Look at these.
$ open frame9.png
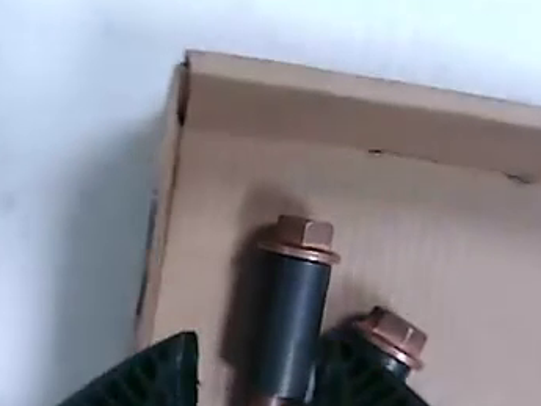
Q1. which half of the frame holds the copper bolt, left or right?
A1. right

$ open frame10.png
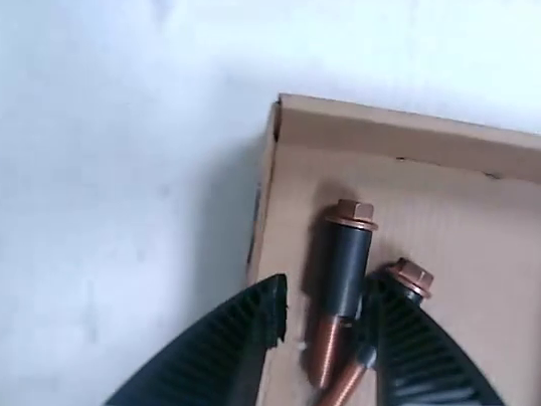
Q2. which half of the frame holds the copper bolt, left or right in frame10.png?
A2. right

